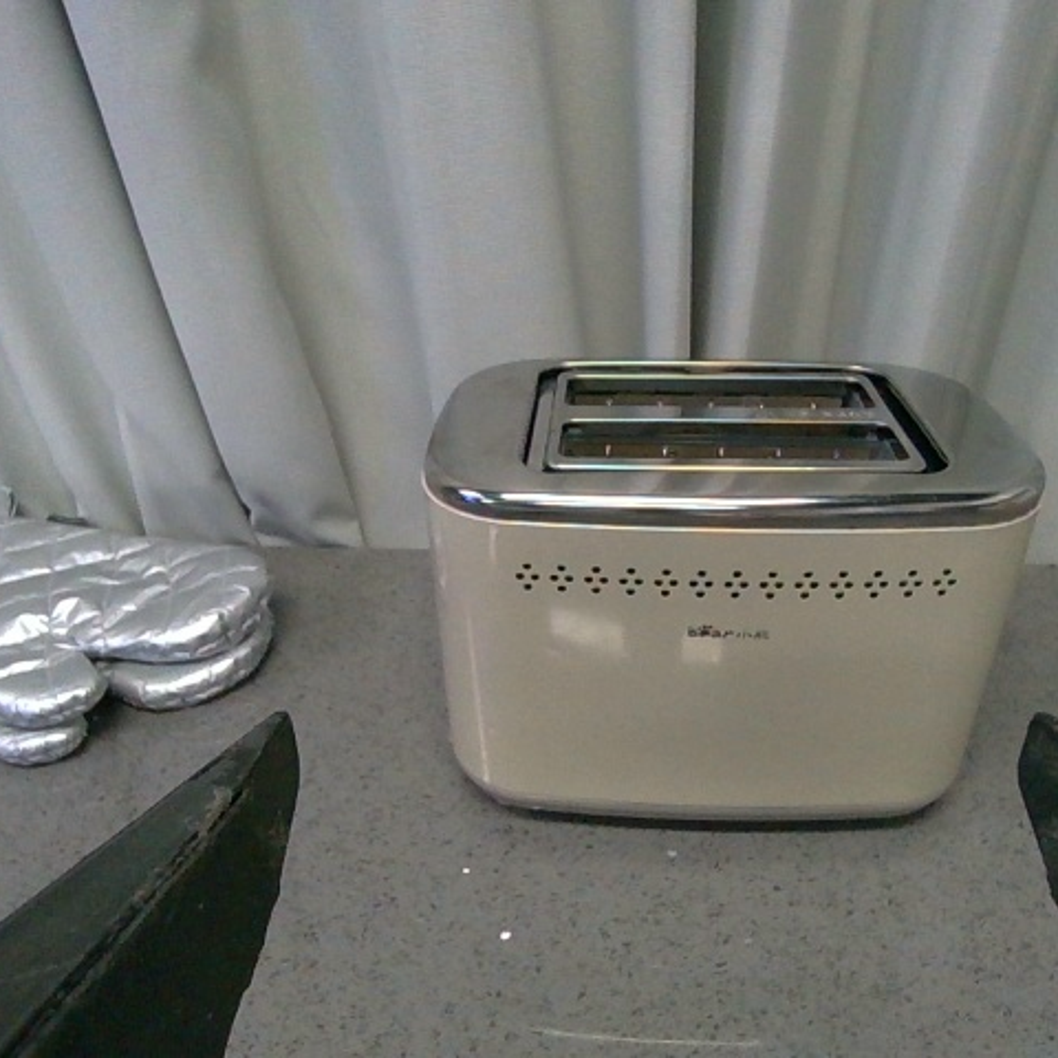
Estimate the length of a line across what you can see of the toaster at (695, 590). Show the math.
Actual span ≈ 23.3 cm
Endpoints: (437, 590), (1012, 590)
Span in the image = 1012 - 437 = 575 px
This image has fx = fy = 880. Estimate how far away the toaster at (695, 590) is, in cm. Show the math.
Depth = focal length × actual span / span in the image = 880 × 23.3 / 575 = 35.7 cm
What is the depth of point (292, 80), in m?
0.490
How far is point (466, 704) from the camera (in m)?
0.393
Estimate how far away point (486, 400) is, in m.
0.402
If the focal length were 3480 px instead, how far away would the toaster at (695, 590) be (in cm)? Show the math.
Depth = focal length × actual span / span in the image = 3480 × 23.3 / 575 = 141.0 cm
